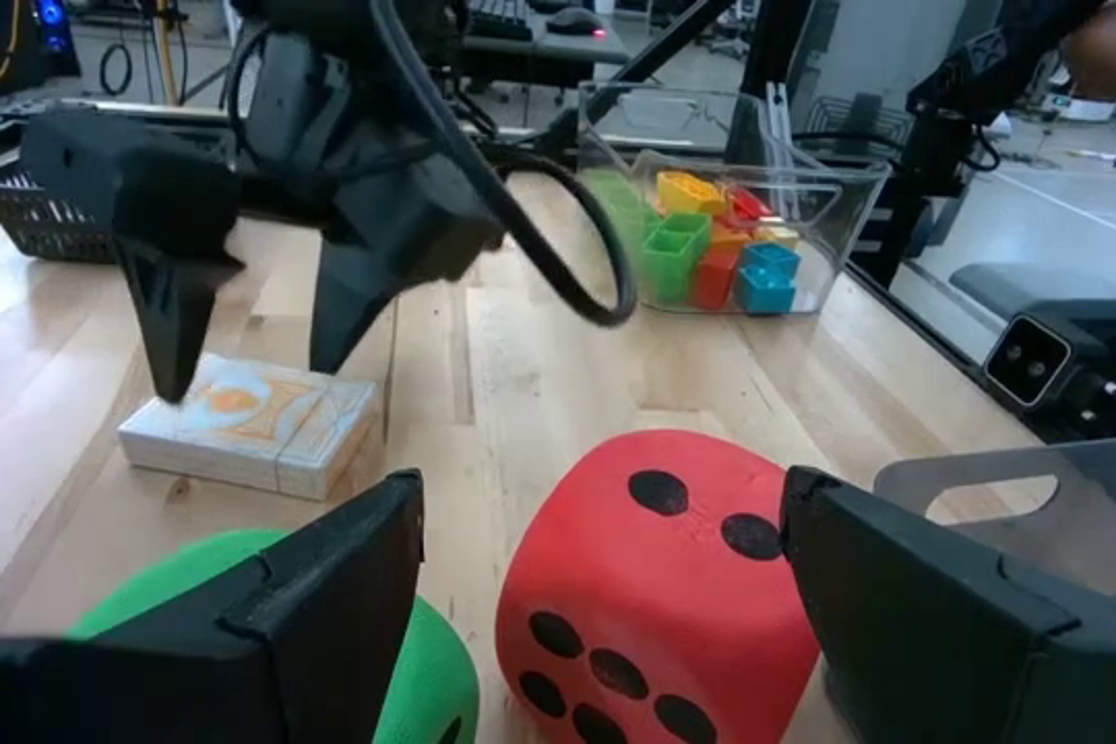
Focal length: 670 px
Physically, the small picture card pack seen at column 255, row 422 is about 10.0 cm in length.
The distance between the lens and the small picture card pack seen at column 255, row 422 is 29.8 cm.
